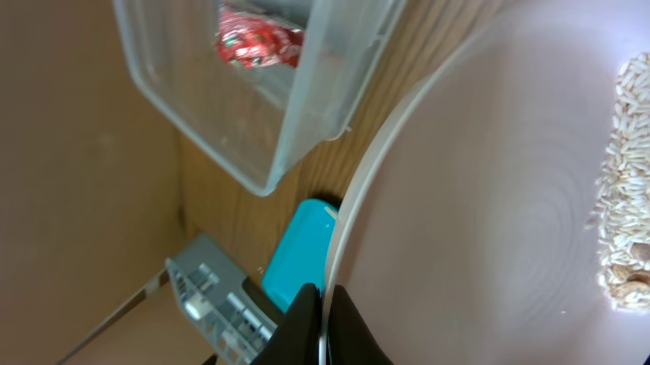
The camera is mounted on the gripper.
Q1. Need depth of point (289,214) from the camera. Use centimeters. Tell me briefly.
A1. That's 49.4 cm.

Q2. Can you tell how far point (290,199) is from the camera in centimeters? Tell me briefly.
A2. Around 46.8 cm.

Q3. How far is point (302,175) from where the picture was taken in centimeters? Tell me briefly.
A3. About 41.8 cm.

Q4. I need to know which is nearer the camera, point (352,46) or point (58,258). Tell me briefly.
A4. Closer: point (352,46)

